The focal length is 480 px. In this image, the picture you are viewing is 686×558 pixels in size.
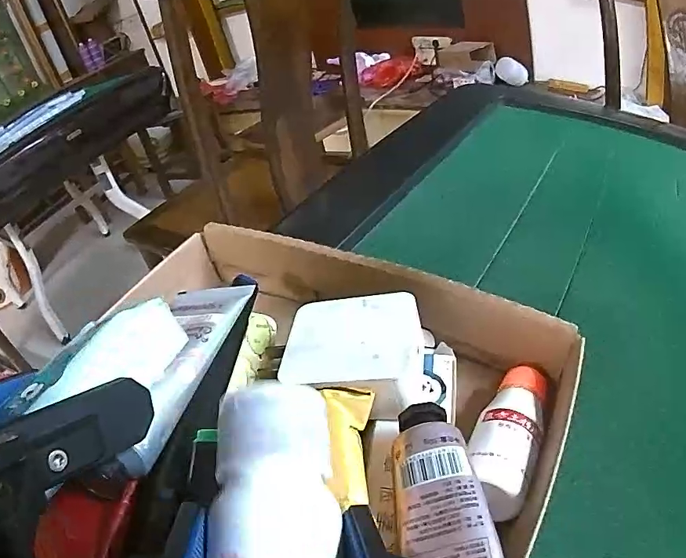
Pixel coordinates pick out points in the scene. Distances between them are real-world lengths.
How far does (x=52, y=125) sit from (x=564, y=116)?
1356mm

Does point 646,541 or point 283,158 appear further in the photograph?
point 283,158

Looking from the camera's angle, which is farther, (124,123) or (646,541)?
(124,123)

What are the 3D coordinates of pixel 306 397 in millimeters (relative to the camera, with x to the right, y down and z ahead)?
(-9, 29, 117)

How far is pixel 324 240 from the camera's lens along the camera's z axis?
300 millimetres

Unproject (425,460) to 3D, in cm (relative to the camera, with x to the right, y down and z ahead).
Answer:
(2.4, 5.0, 12.8)

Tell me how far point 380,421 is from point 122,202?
1684 mm

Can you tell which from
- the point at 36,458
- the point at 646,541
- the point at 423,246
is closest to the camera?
the point at 36,458

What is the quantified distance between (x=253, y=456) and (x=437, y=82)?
2.086 metres

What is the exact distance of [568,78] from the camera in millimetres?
1778

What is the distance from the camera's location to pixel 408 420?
0.474 ft

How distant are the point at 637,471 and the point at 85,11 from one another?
3.261 meters

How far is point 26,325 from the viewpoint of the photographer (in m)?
1.608

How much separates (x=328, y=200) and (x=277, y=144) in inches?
18.85

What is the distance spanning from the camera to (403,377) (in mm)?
152

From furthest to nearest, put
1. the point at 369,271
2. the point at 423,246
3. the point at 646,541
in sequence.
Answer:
1. the point at 423,246
2. the point at 369,271
3. the point at 646,541

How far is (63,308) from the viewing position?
153.7cm

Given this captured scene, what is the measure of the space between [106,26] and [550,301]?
10.391 ft

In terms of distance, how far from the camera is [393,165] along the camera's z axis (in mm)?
374

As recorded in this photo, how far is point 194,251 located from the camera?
24.9cm

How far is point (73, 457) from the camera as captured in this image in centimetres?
9.4

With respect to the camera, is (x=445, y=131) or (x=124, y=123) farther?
(x=124, y=123)

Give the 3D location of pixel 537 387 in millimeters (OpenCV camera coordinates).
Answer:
(75, 37, 171)
